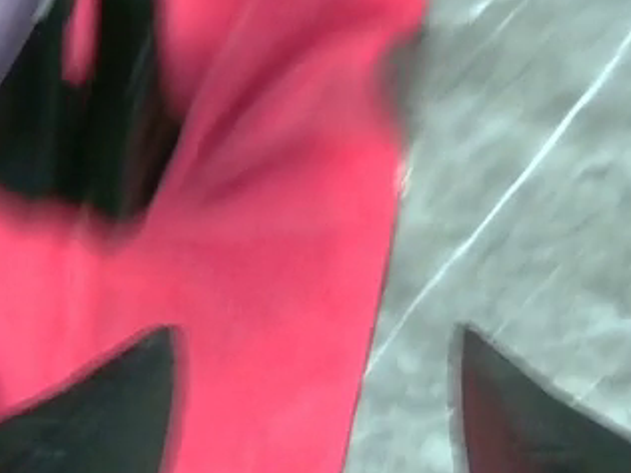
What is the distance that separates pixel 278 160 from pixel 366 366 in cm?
9.7

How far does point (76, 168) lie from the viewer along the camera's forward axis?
270 millimetres

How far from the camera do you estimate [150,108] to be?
0.279 m

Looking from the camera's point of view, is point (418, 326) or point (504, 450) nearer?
point (504, 450)

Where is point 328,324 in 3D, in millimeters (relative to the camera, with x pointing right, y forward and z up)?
(6, 337, -38)

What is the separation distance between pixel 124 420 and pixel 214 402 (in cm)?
23.3

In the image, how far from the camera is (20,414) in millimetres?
103

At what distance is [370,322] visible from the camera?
13.08 inches

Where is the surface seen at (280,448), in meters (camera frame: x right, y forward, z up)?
(-0.015, 0.338, -0.091)

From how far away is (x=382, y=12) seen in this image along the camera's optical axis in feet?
1.102

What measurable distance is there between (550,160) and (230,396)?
169mm

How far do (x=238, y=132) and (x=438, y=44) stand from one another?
0.310ft

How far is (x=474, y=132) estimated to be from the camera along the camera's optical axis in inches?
12.86

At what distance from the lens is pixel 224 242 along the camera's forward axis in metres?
0.350

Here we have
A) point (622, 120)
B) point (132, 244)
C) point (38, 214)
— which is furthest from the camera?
point (132, 244)

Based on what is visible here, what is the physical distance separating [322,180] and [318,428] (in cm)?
10.6

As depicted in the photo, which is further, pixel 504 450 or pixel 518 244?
pixel 518 244

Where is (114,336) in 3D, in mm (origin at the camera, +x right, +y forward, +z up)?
(-91, 360, -46)

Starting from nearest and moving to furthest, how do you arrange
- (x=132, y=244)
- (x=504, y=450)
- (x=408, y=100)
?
1. (x=504, y=450)
2. (x=408, y=100)
3. (x=132, y=244)

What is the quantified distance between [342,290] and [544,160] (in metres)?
0.100

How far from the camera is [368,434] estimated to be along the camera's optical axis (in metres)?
0.329

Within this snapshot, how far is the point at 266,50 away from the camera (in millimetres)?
349

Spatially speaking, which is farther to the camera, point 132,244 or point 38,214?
point 132,244
